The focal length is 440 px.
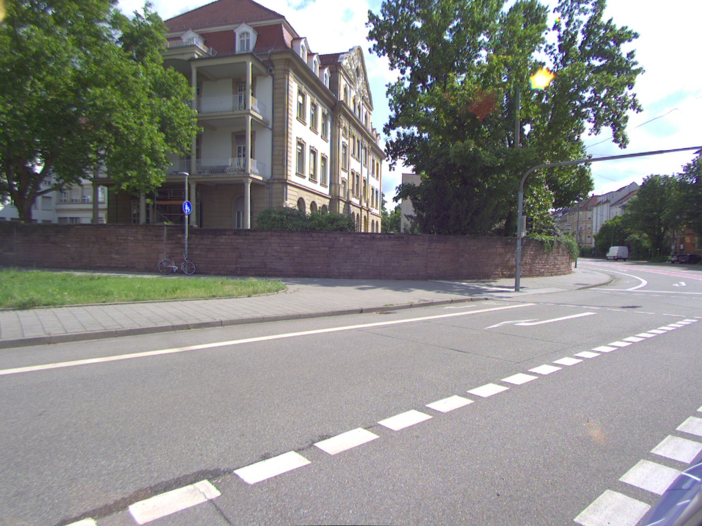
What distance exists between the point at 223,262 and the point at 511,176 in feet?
49.3

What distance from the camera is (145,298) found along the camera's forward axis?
1100 cm

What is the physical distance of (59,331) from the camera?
7.54 meters

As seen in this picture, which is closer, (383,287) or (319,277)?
(383,287)

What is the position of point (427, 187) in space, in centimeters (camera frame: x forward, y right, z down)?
(2365, 414, -393)

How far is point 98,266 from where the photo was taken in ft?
71.2

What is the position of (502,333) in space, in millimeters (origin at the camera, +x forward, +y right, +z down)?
(8499, 2937, 1322)

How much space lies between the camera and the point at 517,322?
9.97 metres

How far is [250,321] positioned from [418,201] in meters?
16.4

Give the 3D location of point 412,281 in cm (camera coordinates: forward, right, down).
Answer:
(2082, 291, 84)

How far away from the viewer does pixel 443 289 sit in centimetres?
1788

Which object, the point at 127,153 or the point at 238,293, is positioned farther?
the point at 127,153

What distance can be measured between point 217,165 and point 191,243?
15290mm

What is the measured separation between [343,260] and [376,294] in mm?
6792

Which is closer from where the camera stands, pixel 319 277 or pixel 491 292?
pixel 491 292

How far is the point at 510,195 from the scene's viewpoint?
74.7 ft

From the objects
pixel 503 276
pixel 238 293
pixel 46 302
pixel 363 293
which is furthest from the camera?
pixel 503 276

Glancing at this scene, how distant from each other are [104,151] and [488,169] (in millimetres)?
21054

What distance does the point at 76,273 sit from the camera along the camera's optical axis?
18.1m

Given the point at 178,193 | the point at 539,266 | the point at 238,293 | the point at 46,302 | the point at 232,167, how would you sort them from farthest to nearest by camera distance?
the point at 178,193, the point at 232,167, the point at 539,266, the point at 238,293, the point at 46,302

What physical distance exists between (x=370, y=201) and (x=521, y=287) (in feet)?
142

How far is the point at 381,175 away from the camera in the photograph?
6803 cm

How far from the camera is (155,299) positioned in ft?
36.5
